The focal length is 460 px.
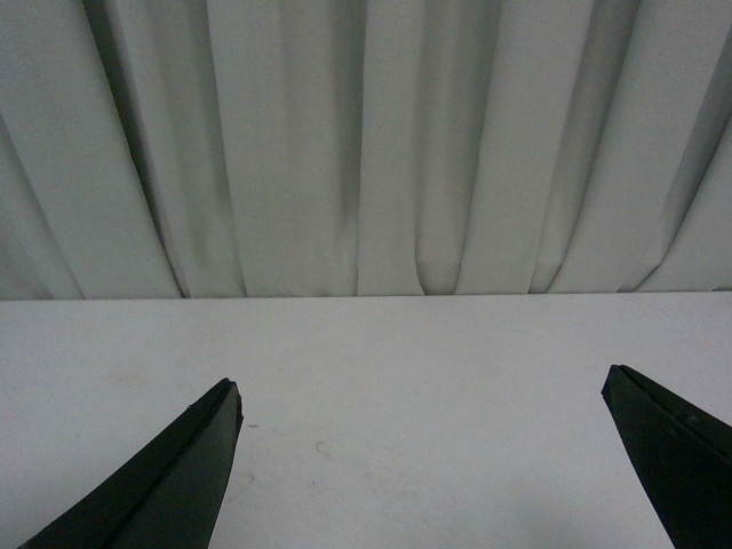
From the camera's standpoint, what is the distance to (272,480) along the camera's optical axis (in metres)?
0.37

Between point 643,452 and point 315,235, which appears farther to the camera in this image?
point 315,235

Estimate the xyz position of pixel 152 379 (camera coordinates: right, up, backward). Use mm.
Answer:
(-224, -104, -475)

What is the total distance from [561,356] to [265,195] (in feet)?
1.20

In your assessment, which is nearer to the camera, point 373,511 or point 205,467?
point 205,467

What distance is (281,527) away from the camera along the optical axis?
1.104 ft

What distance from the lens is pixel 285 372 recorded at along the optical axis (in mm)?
482

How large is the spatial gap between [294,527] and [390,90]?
0.38 m

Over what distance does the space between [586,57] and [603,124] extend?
7.1cm

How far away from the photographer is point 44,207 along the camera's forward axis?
505mm

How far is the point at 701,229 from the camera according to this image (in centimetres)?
51.8

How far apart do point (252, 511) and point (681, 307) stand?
55.9cm

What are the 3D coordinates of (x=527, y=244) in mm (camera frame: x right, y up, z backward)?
(188, 42, -530)

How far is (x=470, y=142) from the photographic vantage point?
47.5cm

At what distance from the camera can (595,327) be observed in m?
0.54

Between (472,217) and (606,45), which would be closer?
(606,45)

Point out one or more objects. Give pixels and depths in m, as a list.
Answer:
- bare white tabletop (378, 355): 0.504 m

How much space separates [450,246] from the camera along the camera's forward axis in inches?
21.64
